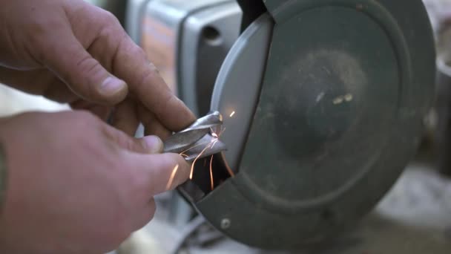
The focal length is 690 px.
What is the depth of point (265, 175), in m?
0.516
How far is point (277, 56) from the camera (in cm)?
48.7
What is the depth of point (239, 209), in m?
0.514
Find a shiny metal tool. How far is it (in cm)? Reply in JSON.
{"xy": [197, 138], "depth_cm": 46.3}
